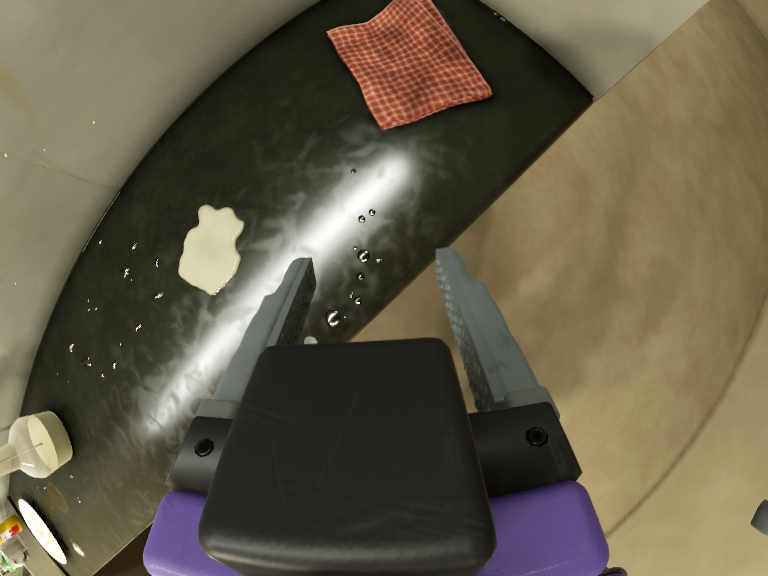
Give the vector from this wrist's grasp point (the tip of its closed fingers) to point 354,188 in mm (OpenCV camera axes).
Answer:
(-23, -84, 134)

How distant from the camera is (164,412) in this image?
0.31 meters

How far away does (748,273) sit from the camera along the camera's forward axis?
1.16m

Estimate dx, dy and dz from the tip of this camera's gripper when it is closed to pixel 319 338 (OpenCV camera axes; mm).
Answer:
(-57, 59, 137)

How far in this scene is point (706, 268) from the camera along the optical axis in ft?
3.83

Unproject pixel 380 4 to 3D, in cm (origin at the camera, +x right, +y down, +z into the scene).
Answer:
(-0.4, -35.2, 29.9)

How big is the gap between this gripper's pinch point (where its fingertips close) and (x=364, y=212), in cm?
14.8

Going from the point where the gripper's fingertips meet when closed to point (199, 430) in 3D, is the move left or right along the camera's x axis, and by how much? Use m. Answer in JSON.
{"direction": "left", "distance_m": 0.036}

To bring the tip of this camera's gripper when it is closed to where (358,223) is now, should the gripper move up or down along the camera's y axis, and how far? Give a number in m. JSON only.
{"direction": "up", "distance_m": 0.050}

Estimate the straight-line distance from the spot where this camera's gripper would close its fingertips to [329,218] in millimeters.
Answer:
153

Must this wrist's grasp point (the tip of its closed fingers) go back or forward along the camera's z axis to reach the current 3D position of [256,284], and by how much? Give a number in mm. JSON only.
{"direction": "forward", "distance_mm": 137}

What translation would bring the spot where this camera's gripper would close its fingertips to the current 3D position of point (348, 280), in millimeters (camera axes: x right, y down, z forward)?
(-28, 4, 135)

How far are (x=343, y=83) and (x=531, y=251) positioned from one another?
1.09 m

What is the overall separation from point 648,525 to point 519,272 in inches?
64.69

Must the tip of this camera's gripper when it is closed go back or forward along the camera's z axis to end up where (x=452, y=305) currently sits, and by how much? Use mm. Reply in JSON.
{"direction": "back", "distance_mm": 43}

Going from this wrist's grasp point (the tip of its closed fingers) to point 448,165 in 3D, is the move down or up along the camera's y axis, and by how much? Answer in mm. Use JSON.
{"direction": "up", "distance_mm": 109}

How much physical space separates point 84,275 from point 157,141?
0.679ft

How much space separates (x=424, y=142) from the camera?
0.30 meters

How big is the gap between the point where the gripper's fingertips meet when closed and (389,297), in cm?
14.0

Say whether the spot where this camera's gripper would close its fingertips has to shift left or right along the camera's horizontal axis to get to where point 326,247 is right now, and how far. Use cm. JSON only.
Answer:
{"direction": "left", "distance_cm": 4.9}
